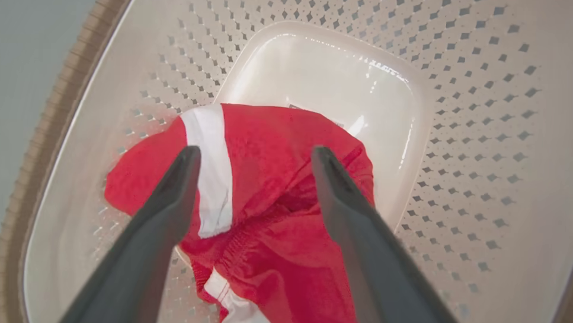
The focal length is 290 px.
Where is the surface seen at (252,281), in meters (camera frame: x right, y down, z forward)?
(-0.021, 0.071, 0.179)

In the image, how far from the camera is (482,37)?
179 millimetres

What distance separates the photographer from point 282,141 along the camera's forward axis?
194 millimetres

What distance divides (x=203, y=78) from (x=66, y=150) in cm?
11.6

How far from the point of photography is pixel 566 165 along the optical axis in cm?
12.8

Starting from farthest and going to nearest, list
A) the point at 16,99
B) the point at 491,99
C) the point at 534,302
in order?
the point at 16,99, the point at 491,99, the point at 534,302

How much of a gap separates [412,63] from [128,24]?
8.39 inches

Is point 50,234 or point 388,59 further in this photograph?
point 388,59

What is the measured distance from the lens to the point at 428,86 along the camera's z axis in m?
0.237

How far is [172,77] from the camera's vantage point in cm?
19.9

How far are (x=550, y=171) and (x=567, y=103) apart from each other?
0.033 metres

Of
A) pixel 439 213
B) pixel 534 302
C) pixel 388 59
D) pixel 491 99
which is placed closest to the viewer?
pixel 534 302

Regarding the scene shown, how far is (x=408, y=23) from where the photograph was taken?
211 mm

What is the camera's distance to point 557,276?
11.8 cm

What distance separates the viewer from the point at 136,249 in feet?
0.214

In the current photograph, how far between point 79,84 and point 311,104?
0.591 ft

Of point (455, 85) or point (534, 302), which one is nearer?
point (534, 302)

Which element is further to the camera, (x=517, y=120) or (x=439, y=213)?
(x=439, y=213)

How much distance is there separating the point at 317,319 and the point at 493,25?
0.655ft

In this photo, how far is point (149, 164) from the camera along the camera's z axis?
18.1 centimetres

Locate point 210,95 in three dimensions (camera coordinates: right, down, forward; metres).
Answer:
(-0.065, -0.057, 0.242)

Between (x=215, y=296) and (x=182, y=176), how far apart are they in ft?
0.474

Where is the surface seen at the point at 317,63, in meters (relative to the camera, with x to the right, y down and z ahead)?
(0.029, -0.089, 0.258)
